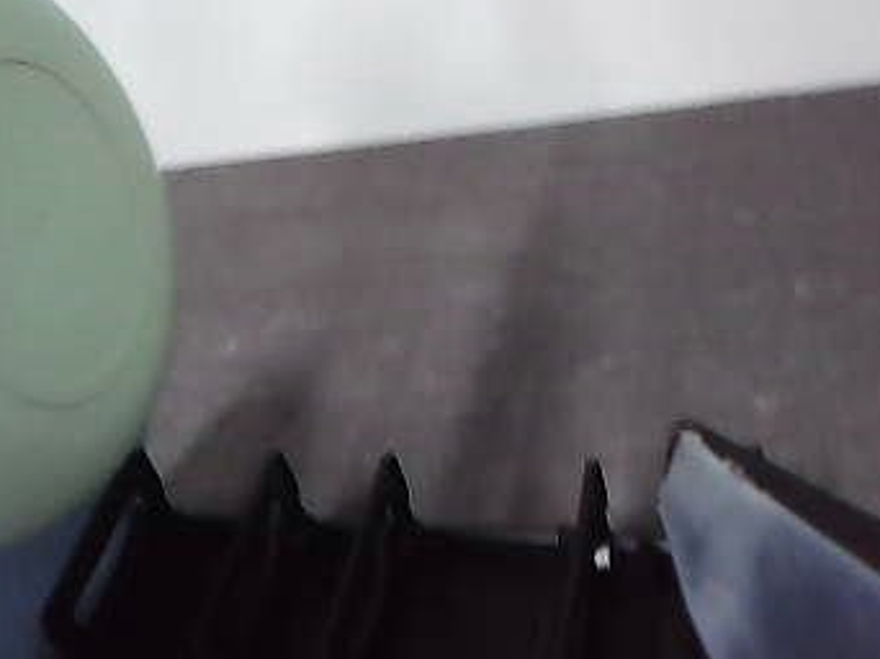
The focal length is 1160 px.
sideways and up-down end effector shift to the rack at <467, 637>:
right by 9 centimetres, then down by 30 centimetres
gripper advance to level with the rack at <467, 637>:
31 centimetres
